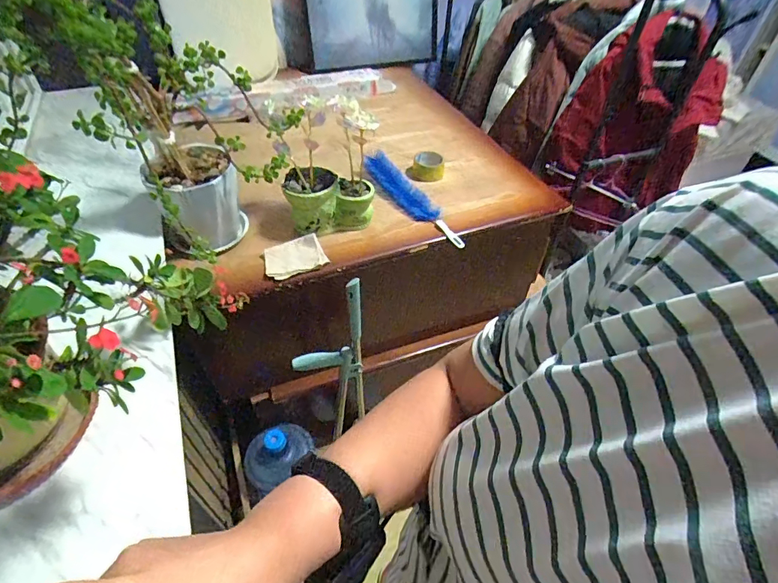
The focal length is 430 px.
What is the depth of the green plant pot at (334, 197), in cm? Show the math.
Opposite edges: (283, 194), (374, 194)
Actual size ≈ 21.3 cm
Apparent size = 374 - 283 = 91 px
Distance = focal length · actual size / apparent size = 430 · 21.3 / 91 = 100.6 cm
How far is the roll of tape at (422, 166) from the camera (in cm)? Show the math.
Opposite edges: (406, 169), (444, 169)
Actual size ≈ 10.6 cm
Apparent size = 444 - 406 = 38 px
Distance = focal length · actual size / apparent size = 430 · 10.6 / 38 = 119.9 cm
